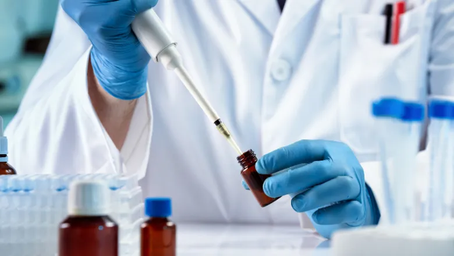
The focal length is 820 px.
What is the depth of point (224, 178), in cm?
97.8
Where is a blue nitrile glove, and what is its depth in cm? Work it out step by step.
Location: (321, 184)
Edge pixels: (266, 154), (379, 218)
Size in pixels = √((379 − 266)² + (218 − 154)²) = 130 px
Physical size ≈ 11.9 cm
Distance = focal length × physical size ÷ size in pixels = 820 × 11.9 ÷ 130 = 75.1 cm
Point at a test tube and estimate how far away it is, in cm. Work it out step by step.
Location: (388, 145)
Edge pixels: (387, 98), (392, 223)
Size in pixels = √((392 − 387)² + (223 − 98)²) = 125 px
Physical size ≈ 9.1 cm
Distance = focal length × physical size ÷ size in pixels = 820 × 9.1 ÷ 125 = 59.7 cm
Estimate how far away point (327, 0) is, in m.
0.979
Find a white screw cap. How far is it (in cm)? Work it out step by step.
Location: (89, 198)
Edge pixels: (68, 198), (109, 198)
Size in pixels = 109 − 68 = 41 px
Physical size ≈ 2.8 cm
Distance = focal length × physical size ÷ size in pixels = 820 × 2.8 ÷ 41 = 56.0 cm
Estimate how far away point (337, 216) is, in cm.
75.5
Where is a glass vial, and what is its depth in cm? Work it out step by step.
Location: (254, 177)
Edge pixels: (243, 153), (266, 205)
Size in pixels = √((266 − 243)² + (205 − 153)²) = 57 px
Physical size ≈ 5.1 cm
Distance = focal length × physical size ÷ size in pixels = 820 × 5.1 ÷ 57 = 73.4 cm
